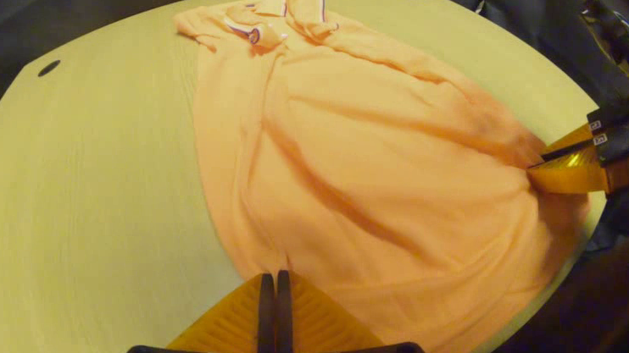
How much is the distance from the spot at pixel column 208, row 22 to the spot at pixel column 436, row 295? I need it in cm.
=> 44.2 centimeters
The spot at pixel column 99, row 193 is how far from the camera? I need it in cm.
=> 16.5 centimeters
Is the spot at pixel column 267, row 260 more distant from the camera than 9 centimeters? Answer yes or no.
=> Yes
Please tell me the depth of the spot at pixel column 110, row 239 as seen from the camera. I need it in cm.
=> 14.5 centimeters
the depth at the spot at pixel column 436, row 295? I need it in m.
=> 0.143 meters
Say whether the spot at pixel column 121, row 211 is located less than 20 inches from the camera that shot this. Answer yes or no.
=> Yes
